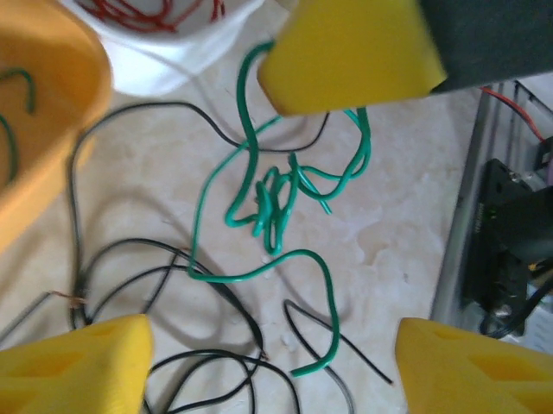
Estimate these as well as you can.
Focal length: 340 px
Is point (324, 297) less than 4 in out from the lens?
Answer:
No
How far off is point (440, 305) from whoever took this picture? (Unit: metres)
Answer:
About 0.293 m
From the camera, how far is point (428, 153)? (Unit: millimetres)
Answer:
About 368 mm
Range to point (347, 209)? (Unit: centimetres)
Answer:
About 29.2 cm
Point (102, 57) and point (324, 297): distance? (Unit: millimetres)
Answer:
About 207 mm
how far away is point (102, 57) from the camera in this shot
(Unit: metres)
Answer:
About 0.176 m
